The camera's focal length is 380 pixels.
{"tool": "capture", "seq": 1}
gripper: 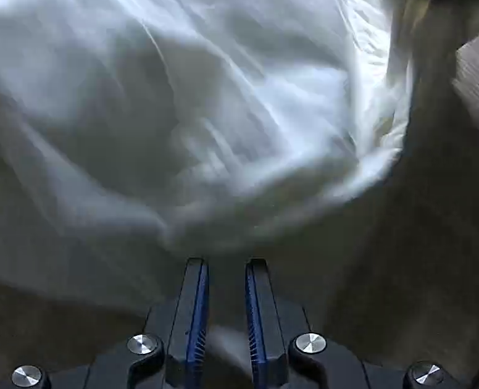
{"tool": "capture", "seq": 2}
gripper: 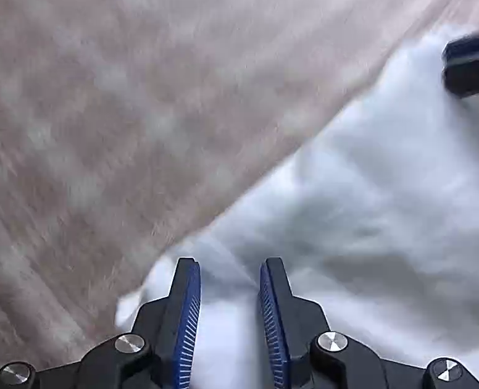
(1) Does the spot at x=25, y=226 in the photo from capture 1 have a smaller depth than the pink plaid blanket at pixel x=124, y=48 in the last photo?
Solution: Yep.
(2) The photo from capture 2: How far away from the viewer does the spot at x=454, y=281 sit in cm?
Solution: 14.4 cm.
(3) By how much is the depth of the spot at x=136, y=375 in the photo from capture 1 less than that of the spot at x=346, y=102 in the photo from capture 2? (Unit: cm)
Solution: 10.8 cm.
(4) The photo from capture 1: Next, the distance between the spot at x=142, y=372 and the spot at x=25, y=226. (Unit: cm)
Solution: 10.1 cm.
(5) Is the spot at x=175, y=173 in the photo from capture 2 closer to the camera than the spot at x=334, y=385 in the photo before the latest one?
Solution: Nope.
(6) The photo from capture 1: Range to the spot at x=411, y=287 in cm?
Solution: 17.7 cm.
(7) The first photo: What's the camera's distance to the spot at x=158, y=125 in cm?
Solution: 13.3 cm.
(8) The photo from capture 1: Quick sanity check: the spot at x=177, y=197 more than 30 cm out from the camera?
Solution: Nope.
